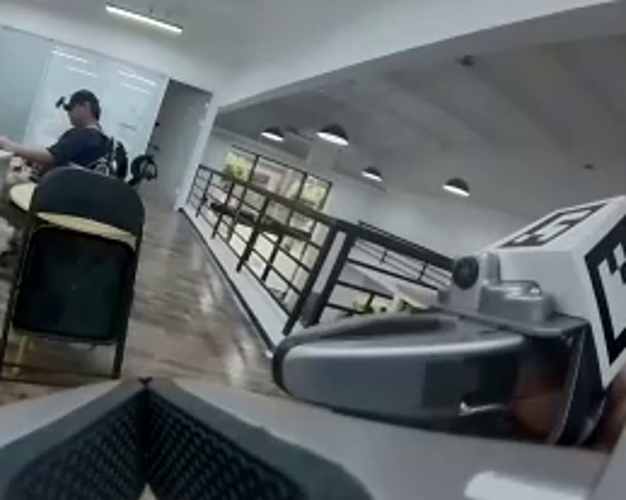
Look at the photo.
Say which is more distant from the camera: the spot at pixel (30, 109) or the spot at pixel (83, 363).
spot at pixel (30, 109)
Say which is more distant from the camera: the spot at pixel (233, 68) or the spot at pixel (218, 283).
spot at pixel (233, 68)
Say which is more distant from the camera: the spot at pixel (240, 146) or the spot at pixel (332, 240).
spot at pixel (240, 146)
